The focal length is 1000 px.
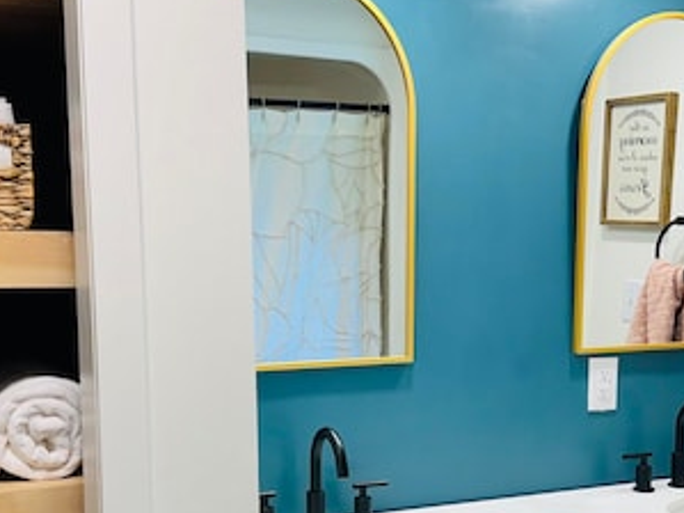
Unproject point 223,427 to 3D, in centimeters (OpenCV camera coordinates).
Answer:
(-14, 20, 114)

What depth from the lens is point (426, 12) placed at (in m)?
2.14

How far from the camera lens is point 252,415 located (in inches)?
45.1

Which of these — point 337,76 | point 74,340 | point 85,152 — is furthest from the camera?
point 337,76

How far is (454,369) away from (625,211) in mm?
571

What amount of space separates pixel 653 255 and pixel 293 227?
92cm

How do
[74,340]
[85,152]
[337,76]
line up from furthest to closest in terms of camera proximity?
[337,76] > [74,340] > [85,152]

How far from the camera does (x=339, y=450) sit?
1.89m

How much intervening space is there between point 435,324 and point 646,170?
0.65 metres

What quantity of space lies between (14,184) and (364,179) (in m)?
0.95

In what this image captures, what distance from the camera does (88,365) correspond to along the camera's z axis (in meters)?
1.14

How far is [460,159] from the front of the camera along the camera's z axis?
2.17 metres

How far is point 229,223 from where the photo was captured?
1.14 meters

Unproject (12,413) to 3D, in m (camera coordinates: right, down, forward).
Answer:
(-0.39, 0.19, 1.20)

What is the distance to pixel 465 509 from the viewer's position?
2.12m

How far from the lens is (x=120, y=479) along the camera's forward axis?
43.2 inches

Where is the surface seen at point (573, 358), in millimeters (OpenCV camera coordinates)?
(540, 237, 2294)

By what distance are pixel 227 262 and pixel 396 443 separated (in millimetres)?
1066

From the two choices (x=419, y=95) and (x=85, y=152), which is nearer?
(x=85, y=152)

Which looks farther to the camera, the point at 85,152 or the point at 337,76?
the point at 337,76

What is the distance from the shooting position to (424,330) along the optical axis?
2.13m

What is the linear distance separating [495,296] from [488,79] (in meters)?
0.47

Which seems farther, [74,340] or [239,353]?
[74,340]
